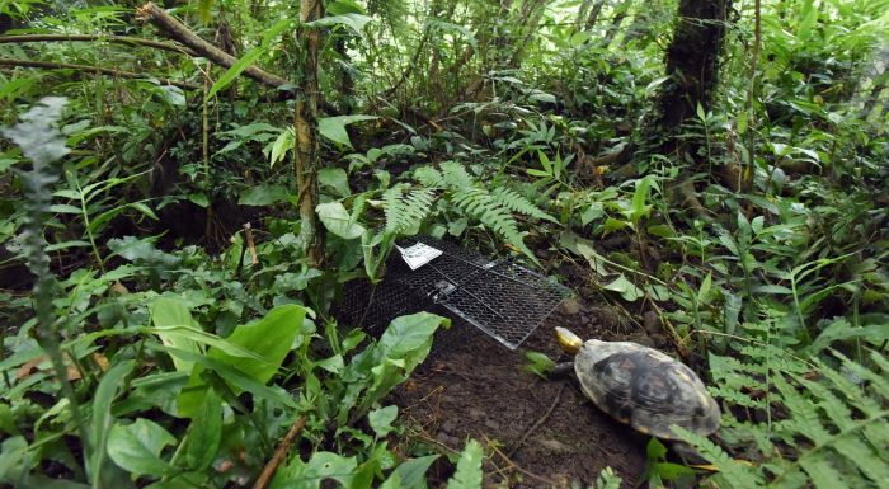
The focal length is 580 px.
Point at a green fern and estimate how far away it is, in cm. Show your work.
Position in the image: (483, 202)
Edge pixels: (419, 168), (556, 221)
Size in pixels = √((556 − 419)² + (221 − 168)²) = 147 px
Real size ≈ 23.4 cm
Distance from the camera = focal length × real size ÷ size in pixels = 580 × 23.4 ÷ 147 = 92.3 cm
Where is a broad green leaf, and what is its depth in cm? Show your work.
Position in the image: (229, 377)
Edge pixels: (147, 347), (292, 398)
Size in pixels = √((292 − 147)² + (398 − 347)²) = 154 px
Real size ≈ 16.4 cm
Distance from the camera = focal length × real size ÷ size in pixels = 580 × 16.4 ÷ 154 = 61.8 cm
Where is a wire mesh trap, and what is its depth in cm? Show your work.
Position in the image: (455, 292)
Edge pixels: (346, 287), (564, 297)
Size in pixels = √((564 − 346)² + (297 − 287)²) = 218 px
Real size ≈ 37.1 cm
Distance from the camera = focal length × real size ÷ size in pixels = 580 × 37.1 ÷ 218 = 98.7 cm
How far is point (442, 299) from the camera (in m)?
0.96
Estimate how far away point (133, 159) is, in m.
1.21
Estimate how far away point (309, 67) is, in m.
0.81
